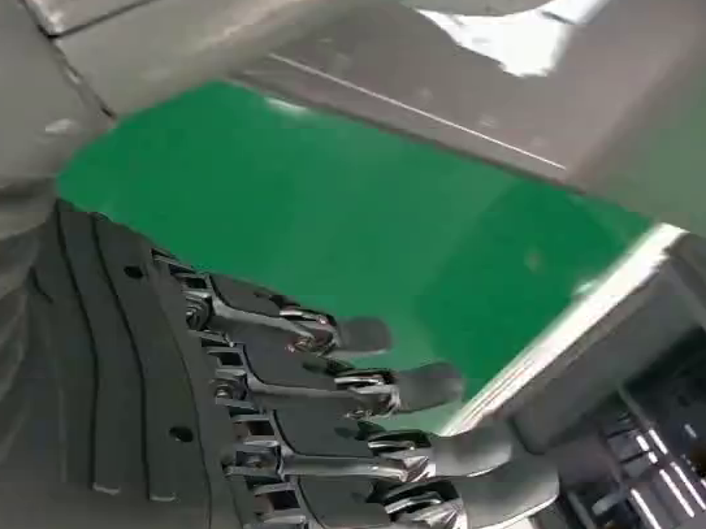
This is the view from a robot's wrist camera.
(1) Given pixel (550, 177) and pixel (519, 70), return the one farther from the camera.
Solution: pixel (550, 177)
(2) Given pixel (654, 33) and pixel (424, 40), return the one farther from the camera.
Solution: pixel (654, 33)
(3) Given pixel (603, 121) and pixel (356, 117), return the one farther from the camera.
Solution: pixel (603, 121)
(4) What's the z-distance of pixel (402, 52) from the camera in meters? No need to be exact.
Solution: 0.25 meters
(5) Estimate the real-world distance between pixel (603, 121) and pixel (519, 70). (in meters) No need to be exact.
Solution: 0.10 meters
